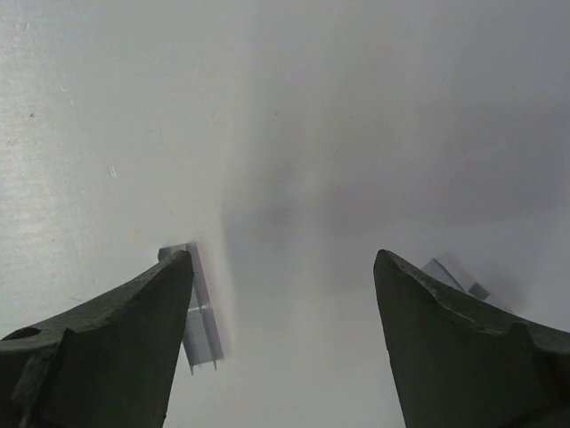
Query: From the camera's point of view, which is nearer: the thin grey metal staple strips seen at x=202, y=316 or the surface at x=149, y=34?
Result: surface at x=149, y=34
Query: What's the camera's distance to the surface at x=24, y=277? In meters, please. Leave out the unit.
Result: 0.170
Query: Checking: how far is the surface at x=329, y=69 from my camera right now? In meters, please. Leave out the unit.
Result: 0.159
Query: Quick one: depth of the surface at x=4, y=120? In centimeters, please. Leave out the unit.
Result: 14.6
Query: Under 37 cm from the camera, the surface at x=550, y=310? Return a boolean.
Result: True
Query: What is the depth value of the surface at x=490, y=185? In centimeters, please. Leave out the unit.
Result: 19.4
